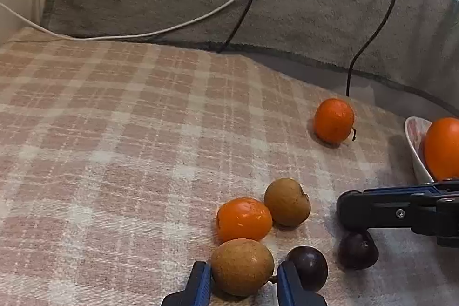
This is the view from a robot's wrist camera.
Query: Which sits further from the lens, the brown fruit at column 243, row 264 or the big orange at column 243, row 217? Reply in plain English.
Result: The big orange is further.
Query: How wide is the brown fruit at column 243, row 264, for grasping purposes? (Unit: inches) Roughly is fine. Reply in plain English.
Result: Just about 1in.
